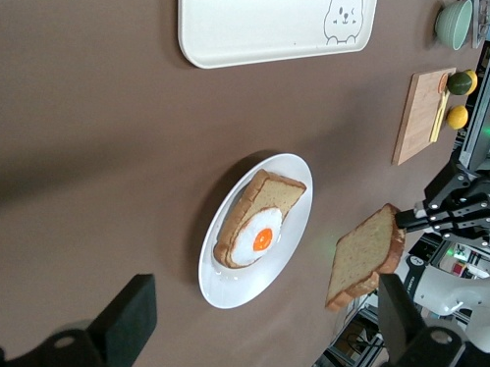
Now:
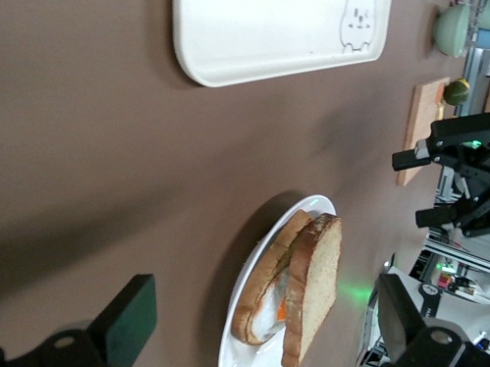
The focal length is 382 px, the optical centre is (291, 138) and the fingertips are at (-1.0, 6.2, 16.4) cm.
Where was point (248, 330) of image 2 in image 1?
[228, 260]
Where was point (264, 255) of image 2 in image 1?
[234, 206]
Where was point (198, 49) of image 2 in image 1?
[195, 38]
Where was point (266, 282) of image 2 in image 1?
[237, 227]
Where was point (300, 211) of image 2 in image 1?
[261, 171]
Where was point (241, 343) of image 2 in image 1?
[224, 268]
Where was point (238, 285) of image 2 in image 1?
[216, 225]
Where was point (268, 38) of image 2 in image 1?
[254, 32]
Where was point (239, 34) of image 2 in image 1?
[228, 29]
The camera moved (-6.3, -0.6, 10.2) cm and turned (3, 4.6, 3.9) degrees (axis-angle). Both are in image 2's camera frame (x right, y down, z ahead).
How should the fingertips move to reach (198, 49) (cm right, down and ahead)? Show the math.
Same point in image 1: (195, 38)
Lens distortion: small
Corrected for the turn = (195, 38) rotated by (-3, -4.6, -3.9) degrees = (157, 65)
Disparity in x = 157 - 198 = -41 px
Pixels from centre = 157 - 291 = -134 px
Depth = (focal length * move right - pixels from centre * move ahead) / disparity = (382 * (-6.3) - (-134) * 10.2) / (-41) = (-2406.6 - (-1366.8)) / (-41) = -1039.8 / (-41) = 25.4 cm
Right of the camera = (x - centre x) * depth / focal length = (198 - 291) * 25.4 / 382 = -6.2 cm
Down from the camera = (y - centre y) * depth / focal length = (49 - 138) * 25.4 / 382 = -5.9 cm
Offset = (right, down, depth) - fingertips = (-6.2, -5.9, 25.4) - (-1.0, 6.2, 16.4) = (-5.2, -12.1, 9.0) cm
Between the fingers? no
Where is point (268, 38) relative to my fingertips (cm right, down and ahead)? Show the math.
Same point in image 1: (254, 32)
Lens distortion: small
Corrected for the turn = (254, 32) rotated by (-3, -4.6, -3.9) degrees = (217, 56)
Disparity in x = 217 - 268 = -51 px
Pixels from centre = 217 - 291 = -74 px
Depth = (focal length * move right - pixels from centre * move ahead) / disparity = (382 * (-6.3) - (-74) * 10.2) / (-51) = (-2406.6 - (-754.8)) / (-51) = -1651.8 / (-51) = 32.4 cm
Right of the camera = (x - centre x) * depth / focal length = (268 - 291) * 32.4 / 382 = -2.0 cm
Down from the camera = (y - centre y) * depth / focal length = (38 - 138) * 32.4 / 382 = -8.5 cm
Offset = (right, down, depth) - fingertips = (-2.0, -8.5, 32.4) - (-1.0, 6.2, 16.4) = (-1.0, -14.7, 16.0) cm
Between the fingers? no
